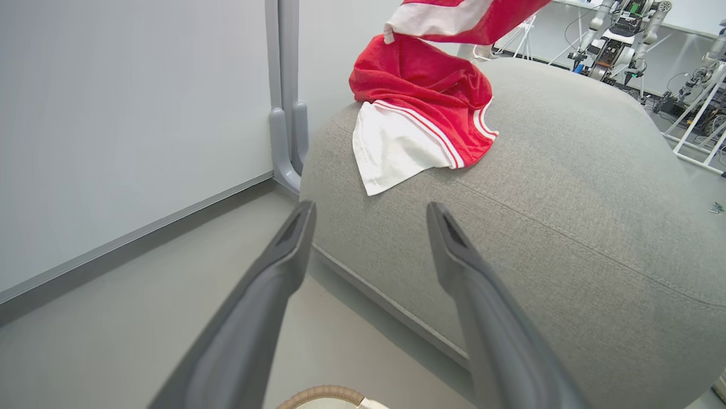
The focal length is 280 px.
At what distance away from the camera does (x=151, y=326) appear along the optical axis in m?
0.469

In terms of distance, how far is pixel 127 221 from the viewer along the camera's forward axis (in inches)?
20.07

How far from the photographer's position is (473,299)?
80 mm

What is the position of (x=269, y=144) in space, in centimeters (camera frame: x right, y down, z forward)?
(-23.8, -17.8, 68.7)

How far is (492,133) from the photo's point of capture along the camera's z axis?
355 millimetres

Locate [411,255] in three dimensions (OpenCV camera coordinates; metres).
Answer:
(0.063, 0.053, 0.368)

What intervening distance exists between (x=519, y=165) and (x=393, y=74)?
21.0 cm

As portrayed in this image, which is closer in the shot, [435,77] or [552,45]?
[435,77]

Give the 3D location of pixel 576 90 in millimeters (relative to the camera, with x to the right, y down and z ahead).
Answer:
(486, -287, 608)

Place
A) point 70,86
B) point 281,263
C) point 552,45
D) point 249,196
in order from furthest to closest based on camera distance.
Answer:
point 552,45
point 249,196
point 70,86
point 281,263

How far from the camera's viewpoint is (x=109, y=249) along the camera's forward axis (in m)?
0.506

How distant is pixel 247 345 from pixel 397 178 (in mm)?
310

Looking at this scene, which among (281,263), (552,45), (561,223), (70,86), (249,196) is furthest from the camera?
(552,45)

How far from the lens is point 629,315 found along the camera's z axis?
25.3 centimetres

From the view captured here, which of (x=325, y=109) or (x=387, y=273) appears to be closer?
(x=387, y=273)

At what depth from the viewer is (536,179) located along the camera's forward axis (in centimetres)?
31.6

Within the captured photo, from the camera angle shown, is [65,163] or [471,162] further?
[65,163]

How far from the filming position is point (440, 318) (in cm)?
38.7

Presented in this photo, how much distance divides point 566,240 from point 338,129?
324mm

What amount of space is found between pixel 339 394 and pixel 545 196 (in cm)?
32.9

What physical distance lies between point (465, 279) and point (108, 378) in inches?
22.91

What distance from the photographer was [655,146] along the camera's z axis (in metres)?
0.440

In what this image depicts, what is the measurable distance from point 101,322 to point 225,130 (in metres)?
0.426
